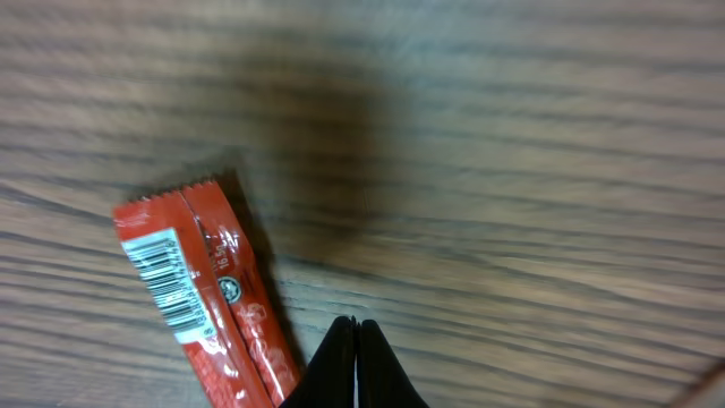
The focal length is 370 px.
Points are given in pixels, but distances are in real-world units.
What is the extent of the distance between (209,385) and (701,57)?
16.6 centimetres

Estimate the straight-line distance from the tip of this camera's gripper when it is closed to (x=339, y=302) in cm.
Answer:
2.0

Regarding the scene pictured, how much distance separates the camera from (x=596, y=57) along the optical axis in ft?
0.326

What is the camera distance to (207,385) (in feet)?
0.343

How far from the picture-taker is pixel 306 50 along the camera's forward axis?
96mm

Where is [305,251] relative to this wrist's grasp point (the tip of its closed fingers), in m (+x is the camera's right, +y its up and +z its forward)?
(-0.016, 0.020, 0.014)

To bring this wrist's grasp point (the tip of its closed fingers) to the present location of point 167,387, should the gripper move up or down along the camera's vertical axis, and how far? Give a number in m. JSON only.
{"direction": "down", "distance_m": 0.025}

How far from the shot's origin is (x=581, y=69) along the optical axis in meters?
0.100

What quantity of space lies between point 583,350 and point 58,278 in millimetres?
167

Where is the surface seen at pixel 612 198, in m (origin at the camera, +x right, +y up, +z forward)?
(0.076, 0.001, 0.109)

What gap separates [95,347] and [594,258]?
0.158 meters

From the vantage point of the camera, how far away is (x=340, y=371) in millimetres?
66

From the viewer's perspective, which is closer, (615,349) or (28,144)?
(28,144)

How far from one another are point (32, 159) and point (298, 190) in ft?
0.239

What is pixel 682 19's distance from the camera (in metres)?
0.098

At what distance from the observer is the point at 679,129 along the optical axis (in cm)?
10.5

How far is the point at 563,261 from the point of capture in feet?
0.372

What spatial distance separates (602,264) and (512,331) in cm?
3.5

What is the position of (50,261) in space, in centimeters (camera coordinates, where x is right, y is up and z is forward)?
(-9.0, -1.7, 10.7)

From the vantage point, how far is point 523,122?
0.103 m

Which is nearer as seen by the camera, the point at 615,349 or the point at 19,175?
the point at 19,175

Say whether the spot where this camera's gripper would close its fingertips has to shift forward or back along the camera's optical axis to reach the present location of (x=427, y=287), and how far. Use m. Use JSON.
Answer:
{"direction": "forward", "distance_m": 0.019}

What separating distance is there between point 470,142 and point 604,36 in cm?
4.5

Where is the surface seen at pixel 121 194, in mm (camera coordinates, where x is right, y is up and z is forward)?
(-67, 2, 103)
